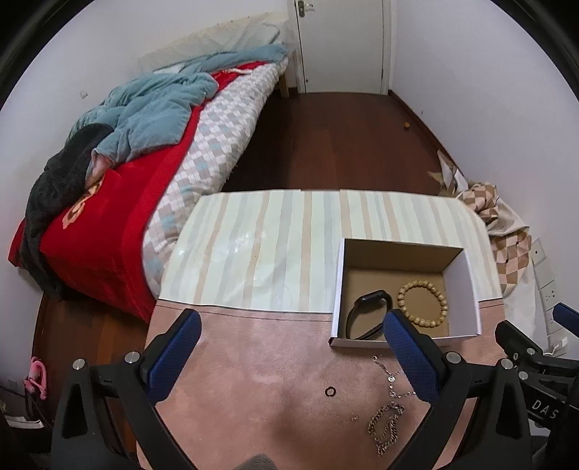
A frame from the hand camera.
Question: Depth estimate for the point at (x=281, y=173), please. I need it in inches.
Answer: 45

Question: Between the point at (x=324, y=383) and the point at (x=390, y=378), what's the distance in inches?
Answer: 3

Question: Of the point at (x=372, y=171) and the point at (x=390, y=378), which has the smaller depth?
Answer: point at (x=390, y=378)

